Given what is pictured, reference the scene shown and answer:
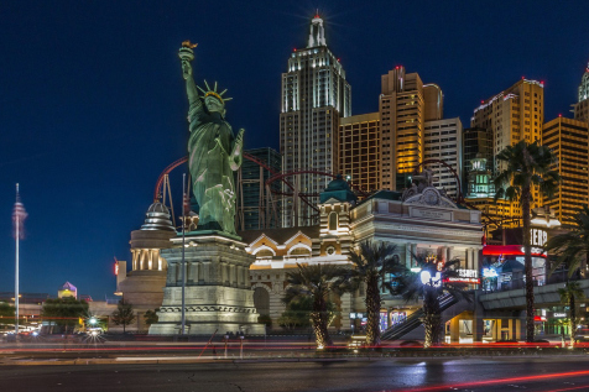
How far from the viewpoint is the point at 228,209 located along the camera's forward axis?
6661 centimetres

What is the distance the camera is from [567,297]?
162 feet

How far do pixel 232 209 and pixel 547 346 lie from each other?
38.1 metres

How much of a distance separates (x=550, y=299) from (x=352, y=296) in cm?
2869

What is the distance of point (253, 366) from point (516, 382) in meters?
10.6

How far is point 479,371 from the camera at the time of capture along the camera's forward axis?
23.4m

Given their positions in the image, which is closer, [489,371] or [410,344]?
[489,371]

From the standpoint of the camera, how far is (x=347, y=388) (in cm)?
1775

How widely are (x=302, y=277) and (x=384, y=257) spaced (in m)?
5.32

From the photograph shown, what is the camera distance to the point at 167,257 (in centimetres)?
6442

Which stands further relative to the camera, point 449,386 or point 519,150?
point 519,150

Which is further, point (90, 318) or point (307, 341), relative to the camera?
point (90, 318)

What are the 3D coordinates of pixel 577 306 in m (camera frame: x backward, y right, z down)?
(-72.32, 32.21, 12.57)

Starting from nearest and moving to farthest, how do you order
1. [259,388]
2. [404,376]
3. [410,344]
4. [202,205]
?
1. [259,388]
2. [404,376]
3. [410,344]
4. [202,205]

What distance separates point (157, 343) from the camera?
46.7 metres

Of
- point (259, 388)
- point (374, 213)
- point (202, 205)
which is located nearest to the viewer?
point (259, 388)

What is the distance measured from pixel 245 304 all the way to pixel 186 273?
26.0 ft

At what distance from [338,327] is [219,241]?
2317cm

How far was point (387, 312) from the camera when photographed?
2538 inches

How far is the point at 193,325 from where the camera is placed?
198ft

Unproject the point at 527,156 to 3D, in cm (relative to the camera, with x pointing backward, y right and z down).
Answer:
(-4477, 1644, -278)

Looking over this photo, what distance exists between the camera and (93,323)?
219ft

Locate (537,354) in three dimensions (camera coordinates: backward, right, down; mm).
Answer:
(-33244, 12678, 8265)
